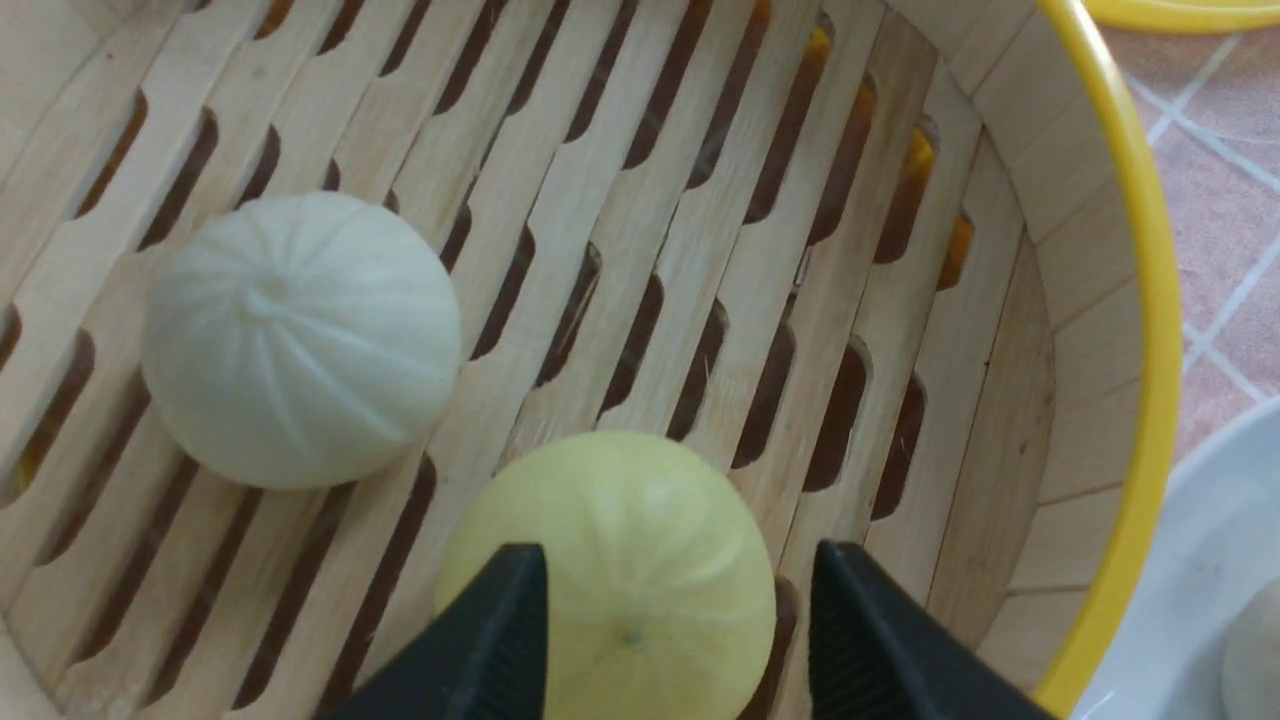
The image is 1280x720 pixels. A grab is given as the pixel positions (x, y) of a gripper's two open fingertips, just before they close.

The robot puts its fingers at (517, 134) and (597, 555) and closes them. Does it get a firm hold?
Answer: No

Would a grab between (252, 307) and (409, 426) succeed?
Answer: No

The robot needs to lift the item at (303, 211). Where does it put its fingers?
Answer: [[158, 508], [481, 235]]

